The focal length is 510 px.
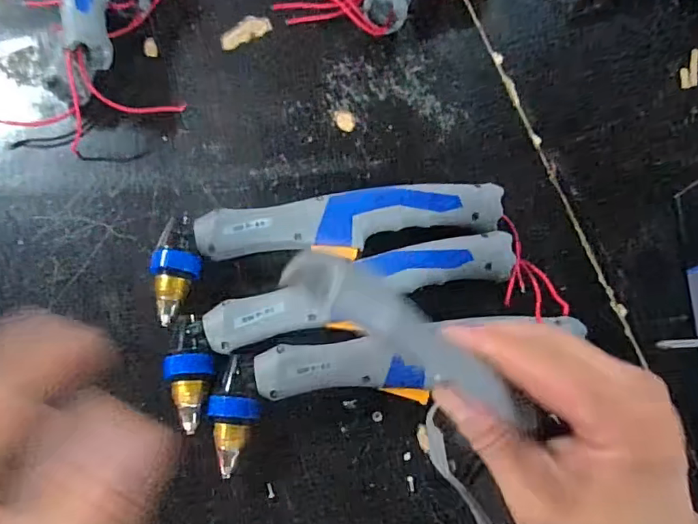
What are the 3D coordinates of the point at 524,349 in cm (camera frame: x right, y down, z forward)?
(6.7, 3.4, 20.0)

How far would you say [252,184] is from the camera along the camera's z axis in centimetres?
42.0

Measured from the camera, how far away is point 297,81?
450 mm

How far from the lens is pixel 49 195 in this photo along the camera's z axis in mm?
415

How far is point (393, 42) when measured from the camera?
1.525 ft

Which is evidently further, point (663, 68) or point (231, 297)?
point (663, 68)

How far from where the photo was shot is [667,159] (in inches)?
17.50

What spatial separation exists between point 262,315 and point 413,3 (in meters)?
0.312

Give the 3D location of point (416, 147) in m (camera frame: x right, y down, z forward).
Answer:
(0.056, -0.095, 0.436)

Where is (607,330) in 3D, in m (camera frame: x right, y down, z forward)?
(0.194, 0.052, 0.394)

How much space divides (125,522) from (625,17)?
56.1 cm

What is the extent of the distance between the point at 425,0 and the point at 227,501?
451 mm

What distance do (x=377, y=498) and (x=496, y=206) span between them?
0.747ft

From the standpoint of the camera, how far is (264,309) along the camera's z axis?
36.5 cm

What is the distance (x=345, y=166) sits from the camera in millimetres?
430

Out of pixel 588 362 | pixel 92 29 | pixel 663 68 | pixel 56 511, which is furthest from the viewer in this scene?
pixel 663 68

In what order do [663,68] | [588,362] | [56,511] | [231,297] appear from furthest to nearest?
[663,68], [231,297], [588,362], [56,511]

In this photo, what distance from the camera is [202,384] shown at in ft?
1.153

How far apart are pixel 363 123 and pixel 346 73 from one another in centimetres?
5.1

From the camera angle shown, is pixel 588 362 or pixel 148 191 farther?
pixel 148 191

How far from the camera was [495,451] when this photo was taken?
21.2cm

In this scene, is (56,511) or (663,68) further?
(663,68)

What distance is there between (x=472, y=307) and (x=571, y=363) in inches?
8.19
